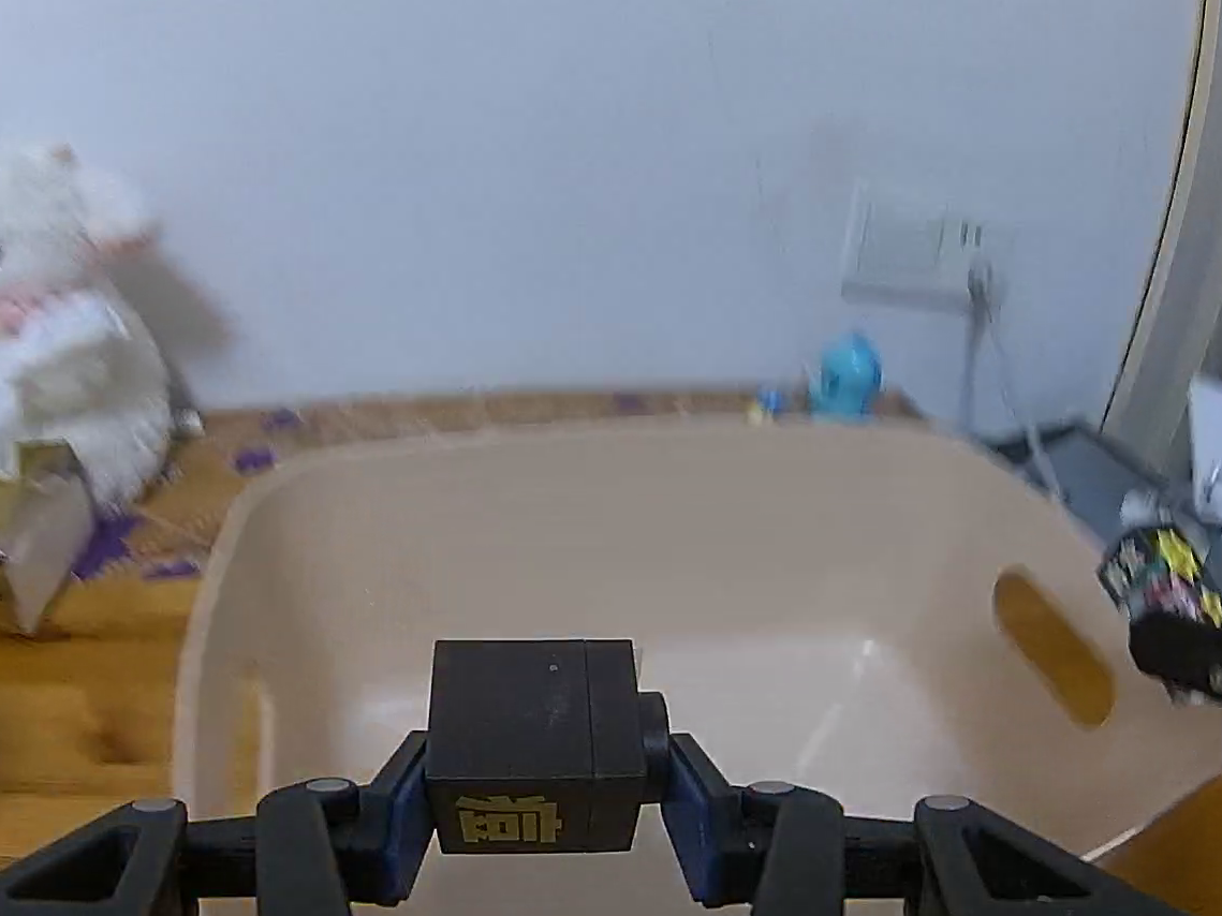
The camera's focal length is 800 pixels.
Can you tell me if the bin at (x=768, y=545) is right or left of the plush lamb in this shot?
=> Right.
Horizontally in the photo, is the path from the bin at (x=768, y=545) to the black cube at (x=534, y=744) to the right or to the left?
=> Left.
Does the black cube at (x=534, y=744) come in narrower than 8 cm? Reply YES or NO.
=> YES.
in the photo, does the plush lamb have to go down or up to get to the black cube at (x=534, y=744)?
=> Down.
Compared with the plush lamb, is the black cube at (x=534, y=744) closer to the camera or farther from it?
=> Closer.
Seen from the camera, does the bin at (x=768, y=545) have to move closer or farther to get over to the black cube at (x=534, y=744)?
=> Closer.
